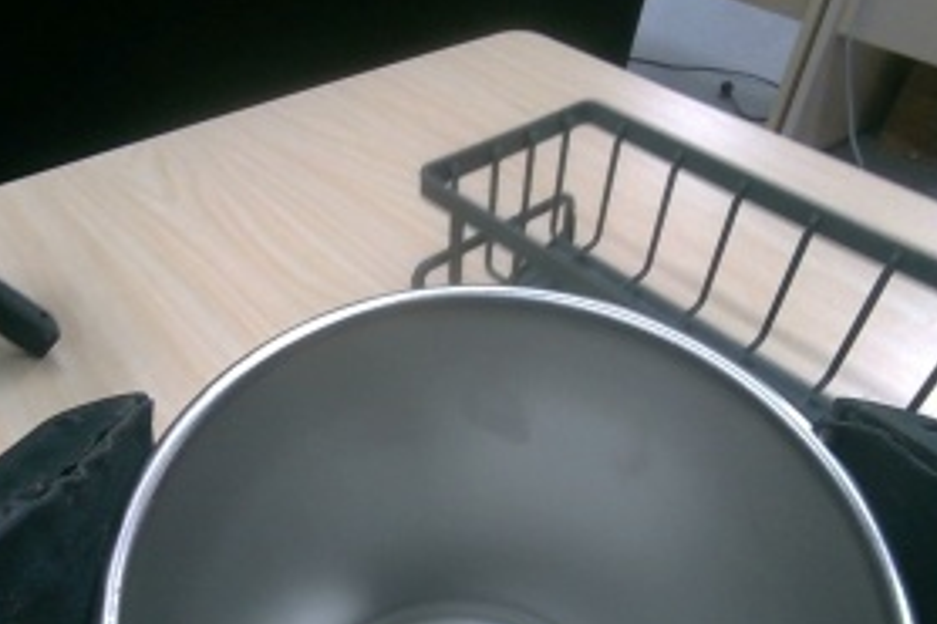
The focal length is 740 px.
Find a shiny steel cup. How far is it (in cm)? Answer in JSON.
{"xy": [500, 551], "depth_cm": 9.9}
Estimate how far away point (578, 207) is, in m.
0.425
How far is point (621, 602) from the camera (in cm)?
9.3
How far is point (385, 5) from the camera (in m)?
1.044
